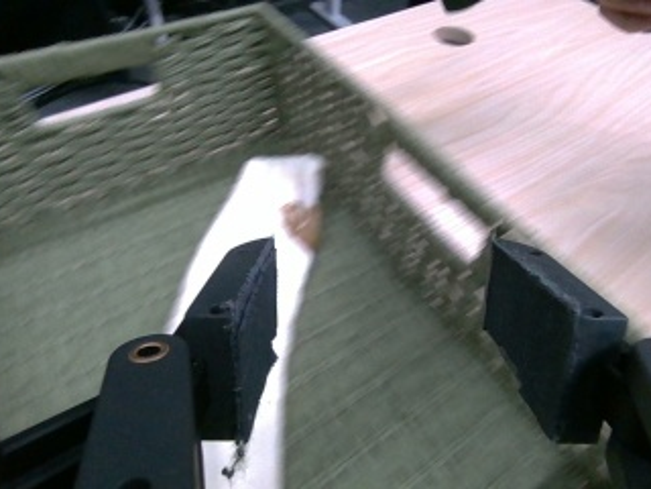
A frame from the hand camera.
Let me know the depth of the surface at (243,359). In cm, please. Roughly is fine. 8 cm
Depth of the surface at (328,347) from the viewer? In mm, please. 279 mm
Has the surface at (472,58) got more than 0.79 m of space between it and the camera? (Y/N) N
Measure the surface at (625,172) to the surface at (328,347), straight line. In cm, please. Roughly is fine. 33 cm
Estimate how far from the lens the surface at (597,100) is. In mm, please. 465 mm
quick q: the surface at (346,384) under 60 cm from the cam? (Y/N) Y
